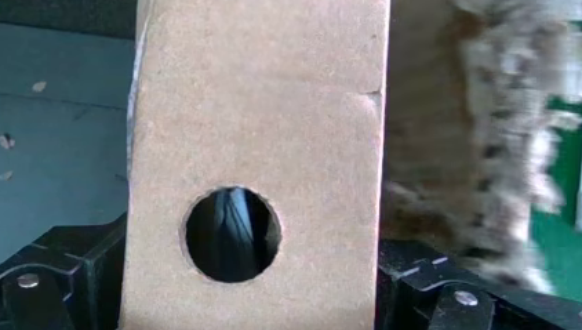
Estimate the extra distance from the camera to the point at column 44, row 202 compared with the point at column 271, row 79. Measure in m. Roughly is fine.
About 0.20 meters.

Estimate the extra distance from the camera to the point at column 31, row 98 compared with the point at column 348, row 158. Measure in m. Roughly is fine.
About 0.20 meters.

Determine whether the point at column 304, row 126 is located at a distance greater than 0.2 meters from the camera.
No.

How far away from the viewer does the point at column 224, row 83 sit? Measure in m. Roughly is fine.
About 0.12 meters.

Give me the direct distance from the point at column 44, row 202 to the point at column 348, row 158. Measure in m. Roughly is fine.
About 0.25 meters.

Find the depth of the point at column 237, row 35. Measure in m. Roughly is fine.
About 0.12 meters.

